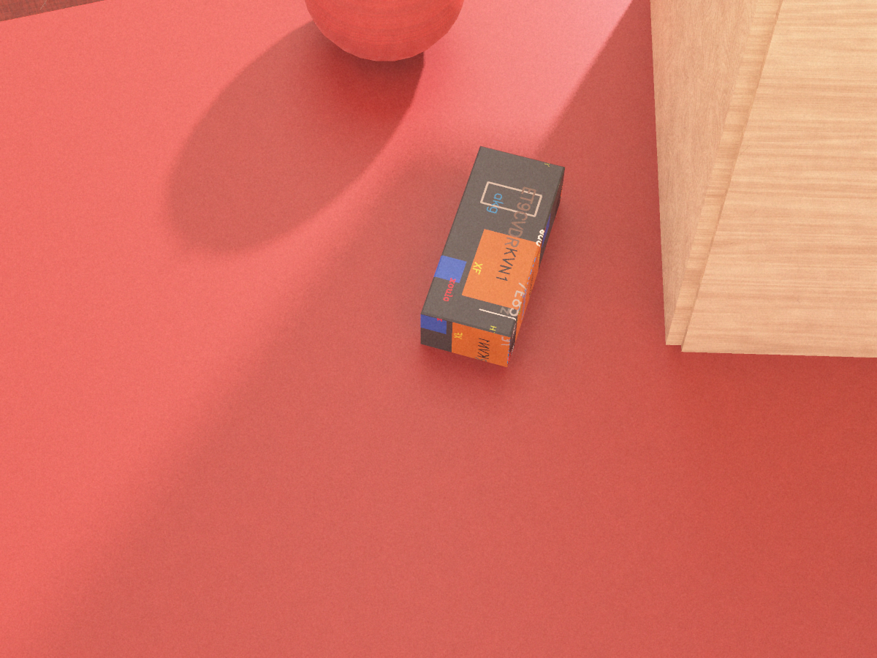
1. What's the distance from my viewpoint to the box seen at (492,256)?
29.7 inches
2. How far away from the viewer does the spot at (54,482) sit?
28.7 inches
3. Can you tell how far the spot at (256,532) is from the camera?
28.3 inches
4. depth of the spot at (685,256)
28.0 inches
5. Tell me how far into the scene the spot at (115,12) sits, measured from the camera.
33.9 inches
